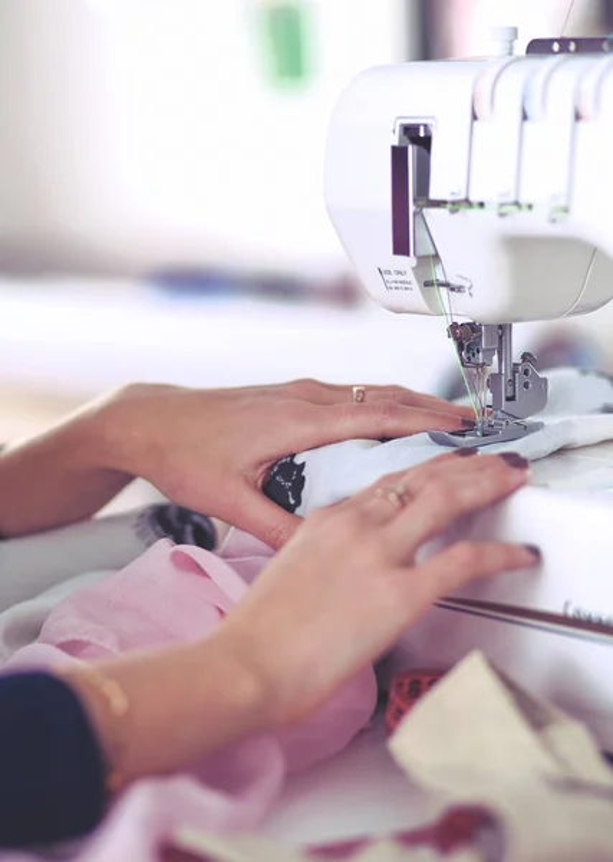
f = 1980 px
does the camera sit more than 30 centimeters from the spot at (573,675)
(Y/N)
Y
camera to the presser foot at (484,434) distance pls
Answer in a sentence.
The distance between the lens and the presser foot at (484,434) is 75.0 centimeters.
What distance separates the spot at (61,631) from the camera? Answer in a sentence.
The distance between the lens and the spot at (61,631) is 69.9 centimeters.
